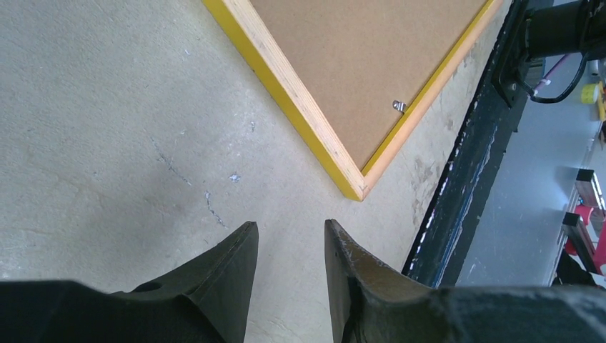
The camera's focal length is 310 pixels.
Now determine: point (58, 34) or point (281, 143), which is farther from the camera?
point (281, 143)
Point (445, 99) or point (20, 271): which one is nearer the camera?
point (20, 271)
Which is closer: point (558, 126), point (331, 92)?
point (331, 92)
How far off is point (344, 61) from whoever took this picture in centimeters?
24.1 centimetres
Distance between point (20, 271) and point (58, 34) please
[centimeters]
11.3 centimetres
